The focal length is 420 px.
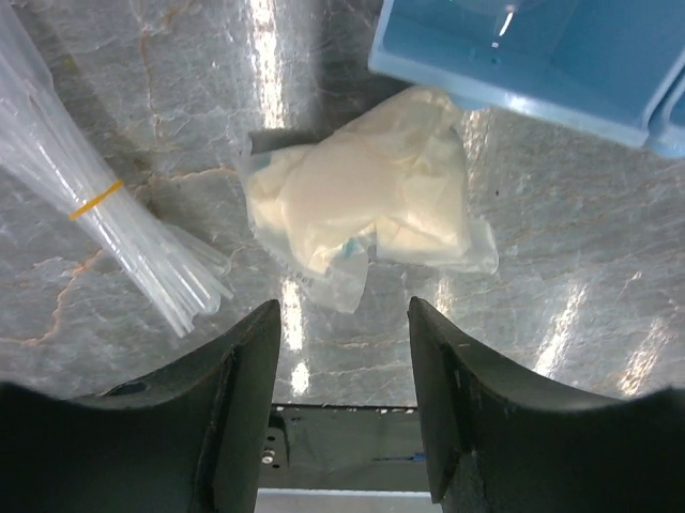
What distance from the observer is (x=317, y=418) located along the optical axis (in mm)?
312

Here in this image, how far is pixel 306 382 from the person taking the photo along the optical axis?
0.29 metres

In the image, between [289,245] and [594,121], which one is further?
[289,245]

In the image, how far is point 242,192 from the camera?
205mm

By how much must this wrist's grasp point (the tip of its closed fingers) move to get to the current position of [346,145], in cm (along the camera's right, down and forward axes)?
(0.1, -6.1, 1.0)

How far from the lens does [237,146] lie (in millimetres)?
192

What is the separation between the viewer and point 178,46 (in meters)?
0.17

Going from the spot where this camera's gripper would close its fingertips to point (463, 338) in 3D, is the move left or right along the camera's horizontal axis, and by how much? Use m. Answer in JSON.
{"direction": "right", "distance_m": 0.031}

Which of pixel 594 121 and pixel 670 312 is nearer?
pixel 594 121

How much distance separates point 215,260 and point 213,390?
156mm

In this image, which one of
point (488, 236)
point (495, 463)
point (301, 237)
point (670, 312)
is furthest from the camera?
point (670, 312)

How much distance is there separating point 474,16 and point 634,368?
24.7 centimetres

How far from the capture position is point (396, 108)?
0.16 m

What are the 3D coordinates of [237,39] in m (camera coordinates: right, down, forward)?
(-0.044, -0.087, 0.165)

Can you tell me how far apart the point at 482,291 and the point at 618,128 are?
0.14 meters

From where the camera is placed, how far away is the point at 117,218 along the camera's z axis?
18.2cm

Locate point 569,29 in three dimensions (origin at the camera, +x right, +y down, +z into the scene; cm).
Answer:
(8.2, -8.5, 15.3)

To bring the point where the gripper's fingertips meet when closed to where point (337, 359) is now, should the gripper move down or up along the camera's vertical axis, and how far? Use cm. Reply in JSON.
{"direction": "down", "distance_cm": 4.8}

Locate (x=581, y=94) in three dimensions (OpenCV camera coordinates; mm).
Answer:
(65, -46, 116)

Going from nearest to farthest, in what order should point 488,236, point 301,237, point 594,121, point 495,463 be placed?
1. point 495,463
2. point 594,121
3. point 301,237
4. point 488,236

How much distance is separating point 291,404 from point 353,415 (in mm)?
46

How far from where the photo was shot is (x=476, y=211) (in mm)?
209

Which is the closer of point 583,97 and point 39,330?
point 583,97

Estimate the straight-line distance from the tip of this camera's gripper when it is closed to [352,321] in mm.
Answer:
107

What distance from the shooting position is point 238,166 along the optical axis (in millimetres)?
196

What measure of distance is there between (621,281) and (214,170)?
0.23 meters

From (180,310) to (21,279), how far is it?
0.11 m
